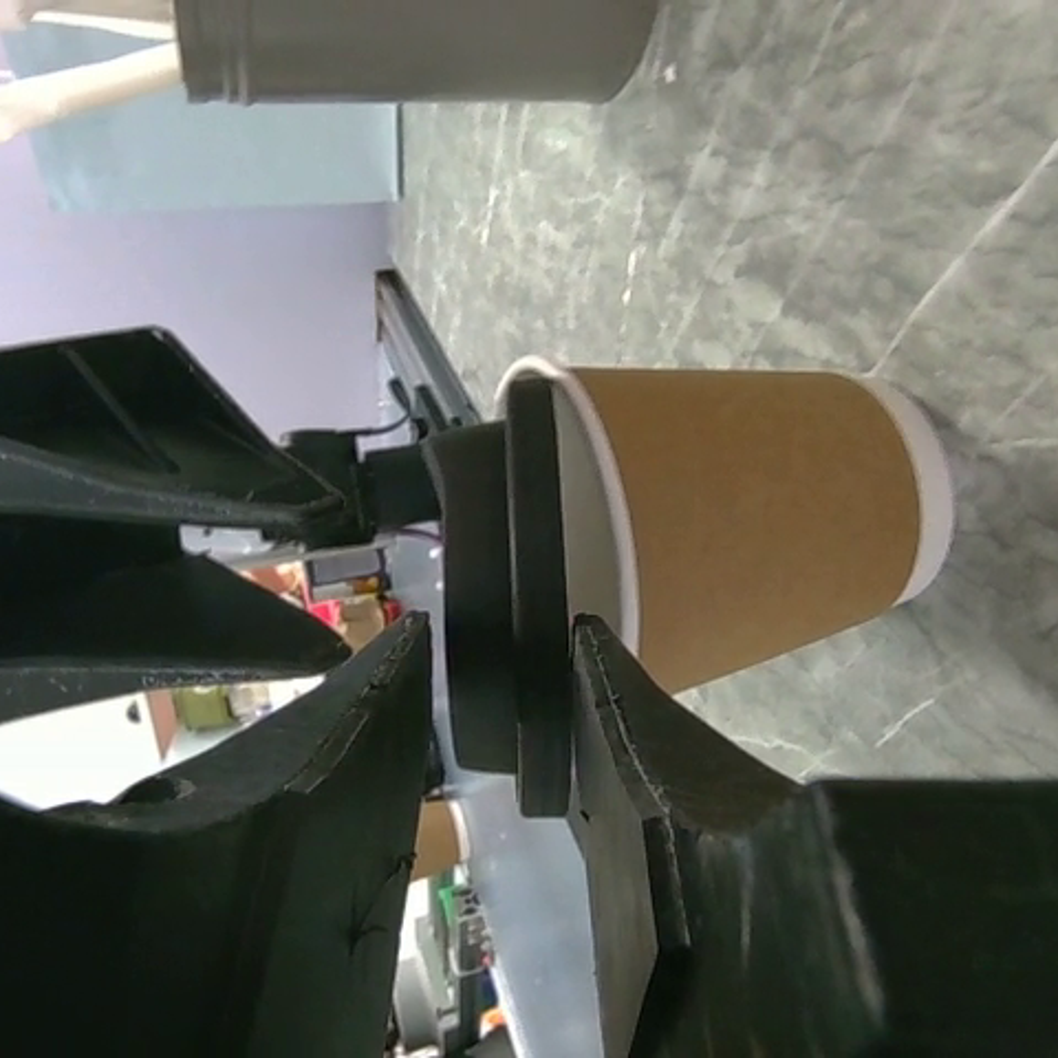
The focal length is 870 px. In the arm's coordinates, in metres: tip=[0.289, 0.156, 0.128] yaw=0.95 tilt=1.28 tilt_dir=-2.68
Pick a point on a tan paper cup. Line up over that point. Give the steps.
Tan paper cup: pixel (752, 512)
Going straight down, the gripper lands at: (688, 599)
Gap right in the image ≈ -0.007 m (as if seen from straight overhead; perspective puts the point's pixel right of the landing spot)
Gap up in the image ≈ 0.012 m
Image right, in the arm's axes = (cos(yaw), sin(yaw)) = (cos(0.95), sin(0.95)) = (0.582, 0.813)
Image up, in the arm's axes = (-sin(yaw), cos(yaw)) = (-0.813, 0.582)
Move = gap right × image right + gap up × image up = -0.007 × (0.582, 0.813) + 0.012 × (-0.813, 0.582) = (-0.014, 0.001) m
Goal = tip + move = (0.289, 0.156) + (-0.014, 0.001) = (0.275, 0.157) m
Distance to move = √((-0.014)² + 0.001²) = 0.014 m
Lined up to begin with (within 0.02 m)? 0.014 < 0.02, so yes
